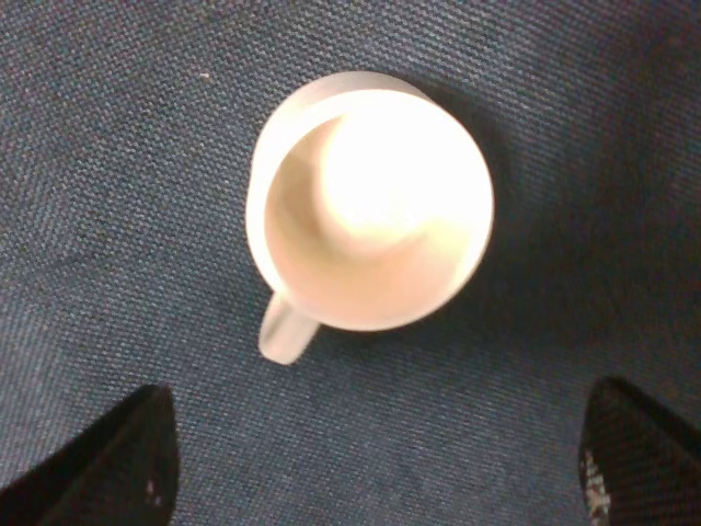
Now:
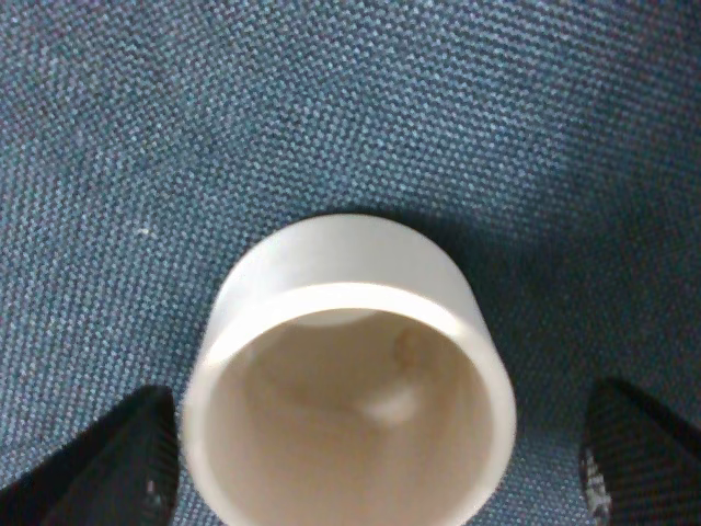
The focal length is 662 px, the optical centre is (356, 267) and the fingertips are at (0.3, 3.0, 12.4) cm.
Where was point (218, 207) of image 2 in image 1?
[266, 61]
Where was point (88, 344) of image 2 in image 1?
[145, 173]
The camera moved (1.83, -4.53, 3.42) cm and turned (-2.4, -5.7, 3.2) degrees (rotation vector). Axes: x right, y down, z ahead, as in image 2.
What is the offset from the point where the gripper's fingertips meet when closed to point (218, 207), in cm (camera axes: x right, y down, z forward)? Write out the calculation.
In image 1: (266, 61)
Lens distortion: small
With the camera's turn undone = (266, 61) rotated by (2.4, 5.7, -3.2) degrees = (319, 36)
Shift in y = 36 - 207 = -171 px
Pixels from centre = 36 - 267 = -231 px
Depth = (focal length * move down - pixels from centre * move ahead) / shift = (662 * (-4.53) - (-231) * 3.42) / (-171) = (-2998.86 - (-790.02)) / (-171) = -2208.84 / (-171) = 12.9 cm
Right of the camera = (x - centre x) * depth / focal length = (218 - 356) * 12.9 / 662 = -2.7 cm
Down from the camera = (y - centre y) * depth / focal length = (207 - 267) * 12.9 / 662 = -1.2 cm
Offset = (right, down, depth) - fingertips = (-2.7, -1.2, 12.9) - (0.3, 3.0, 12.4) = (-3.0, -4.2, 0.5) cm
Between the fingers? no
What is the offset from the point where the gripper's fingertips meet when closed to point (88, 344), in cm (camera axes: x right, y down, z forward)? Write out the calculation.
In image 1: (145, 173)
Lens distortion: small
With the camera's turn undone = (145, 173) rotated by (2.4, 5.7, -3.2) degrees = (209, 157)
Shift in y = 157 - 344 = -187 px
Pixels from centre = 157 - 267 = -110 px
Depth = (focal length * move down - pixels from centre * move ahead) / shift = (662 * (-4.53) - (-110) * 3.42) / (-187) = (-2998.86 - (-376.2)) / (-187) = -2622.66 / (-187) = 14.0 cm
Right of the camera = (x - centre x) * depth / focal length = (88 - 356) * 14.0 / 662 = -5.7 cm
Down from the camera = (y - centre y) * depth / focal length = (344 - 267) * 14.0 / 662 = 1.6 cm
Offset = (right, down, depth) - fingertips = (-5.7, 1.6, 14.0) - (0.3, 3.0, 12.4) = (-6.0, -1.4, 1.6) cm
Between the fingers? no
